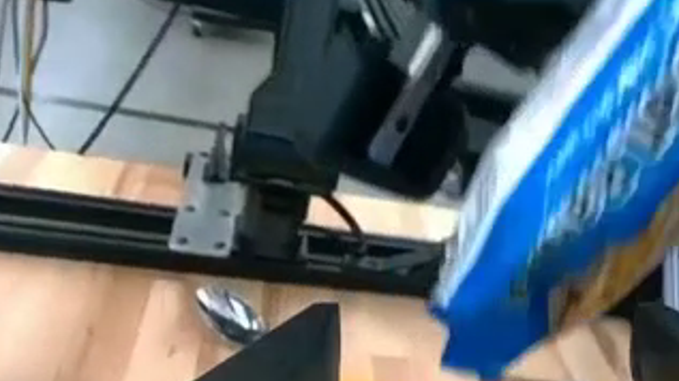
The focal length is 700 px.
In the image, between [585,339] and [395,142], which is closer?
[395,142]

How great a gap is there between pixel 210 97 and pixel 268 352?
3232 mm

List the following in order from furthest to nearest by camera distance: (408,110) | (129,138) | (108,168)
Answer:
(129,138) → (108,168) → (408,110)

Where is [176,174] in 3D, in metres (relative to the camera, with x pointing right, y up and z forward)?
(-0.165, 0.016, 0.744)

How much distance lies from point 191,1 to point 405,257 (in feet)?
1.839

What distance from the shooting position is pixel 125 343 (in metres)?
0.519

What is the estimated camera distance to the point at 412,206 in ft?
2.566

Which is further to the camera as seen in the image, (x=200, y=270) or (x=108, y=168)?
(x=108, y=168)

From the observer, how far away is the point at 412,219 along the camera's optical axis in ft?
2.470

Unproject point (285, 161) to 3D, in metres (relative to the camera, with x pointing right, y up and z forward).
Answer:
(-0.040, 0.023, 0.560)

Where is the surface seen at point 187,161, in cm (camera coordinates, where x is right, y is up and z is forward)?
(-15.3, 2.9, 73.9)

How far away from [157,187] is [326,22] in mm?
276

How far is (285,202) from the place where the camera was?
0.597 meters

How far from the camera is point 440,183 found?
0.798ft

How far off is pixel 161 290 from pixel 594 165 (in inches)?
20.26

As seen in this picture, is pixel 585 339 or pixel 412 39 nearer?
pixel 412 39

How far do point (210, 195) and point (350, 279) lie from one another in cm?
15.9

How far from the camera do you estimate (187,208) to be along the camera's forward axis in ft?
2.136

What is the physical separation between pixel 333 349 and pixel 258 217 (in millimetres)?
506

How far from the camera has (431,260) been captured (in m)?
0.622

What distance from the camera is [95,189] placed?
68.4cm

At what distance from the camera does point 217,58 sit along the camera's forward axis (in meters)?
3.690

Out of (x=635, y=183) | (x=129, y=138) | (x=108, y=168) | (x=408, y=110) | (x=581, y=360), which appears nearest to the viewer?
(x=635, y=183)
